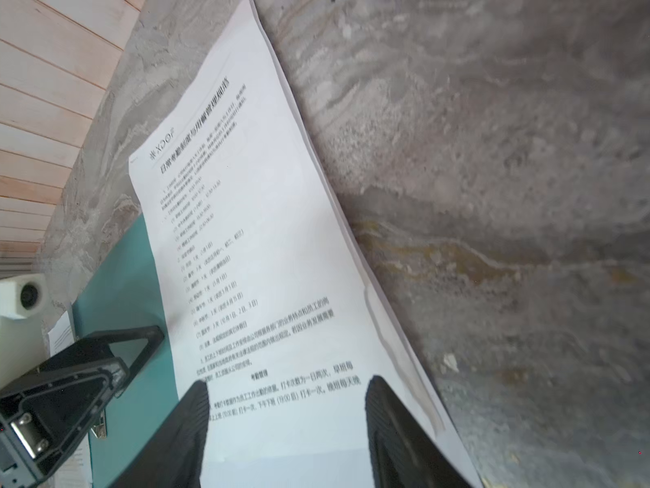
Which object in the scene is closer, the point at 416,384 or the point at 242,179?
the point at 416,384

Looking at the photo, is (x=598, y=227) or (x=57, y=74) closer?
(x=598, y=227)

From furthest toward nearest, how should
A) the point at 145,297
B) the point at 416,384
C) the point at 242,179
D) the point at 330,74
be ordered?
the point at 145,297
the point at 242,179
the point at 330,74
the point at 416,384

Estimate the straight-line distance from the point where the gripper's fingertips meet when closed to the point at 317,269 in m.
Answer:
0.080

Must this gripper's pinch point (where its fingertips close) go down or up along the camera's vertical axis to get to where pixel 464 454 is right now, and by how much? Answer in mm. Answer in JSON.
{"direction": "down", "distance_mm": 34}

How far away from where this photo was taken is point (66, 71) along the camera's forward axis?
0.362 m

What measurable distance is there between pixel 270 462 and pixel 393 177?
183mm

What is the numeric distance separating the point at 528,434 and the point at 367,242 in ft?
0.304

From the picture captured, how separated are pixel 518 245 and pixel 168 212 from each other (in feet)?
0.896

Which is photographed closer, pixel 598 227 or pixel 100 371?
pixel 598 227

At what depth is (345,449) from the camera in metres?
0.153

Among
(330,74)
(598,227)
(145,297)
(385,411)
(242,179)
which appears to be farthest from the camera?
(145,297)

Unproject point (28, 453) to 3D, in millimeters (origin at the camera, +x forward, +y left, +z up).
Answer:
(154, 197, -132)

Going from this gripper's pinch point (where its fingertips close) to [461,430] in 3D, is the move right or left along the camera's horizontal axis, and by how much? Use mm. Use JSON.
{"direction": "right", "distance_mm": 73}

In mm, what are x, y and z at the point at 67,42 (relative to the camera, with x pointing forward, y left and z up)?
(334, 371, 275)

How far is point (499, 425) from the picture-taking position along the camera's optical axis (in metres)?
0.122

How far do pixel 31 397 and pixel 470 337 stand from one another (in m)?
0.271

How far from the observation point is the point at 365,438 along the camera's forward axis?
147 mm

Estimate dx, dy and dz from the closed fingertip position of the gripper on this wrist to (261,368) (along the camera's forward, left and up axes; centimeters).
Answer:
(9.1, 2.9, -3.1)

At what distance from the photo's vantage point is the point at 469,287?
128 mm

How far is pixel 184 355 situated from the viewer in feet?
0.763

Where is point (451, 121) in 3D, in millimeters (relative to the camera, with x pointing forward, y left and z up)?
(135, -56, 52)

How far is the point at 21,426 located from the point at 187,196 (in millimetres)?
195

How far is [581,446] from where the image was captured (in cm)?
11.1

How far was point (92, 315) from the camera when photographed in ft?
1.174

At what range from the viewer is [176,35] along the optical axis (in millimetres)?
268
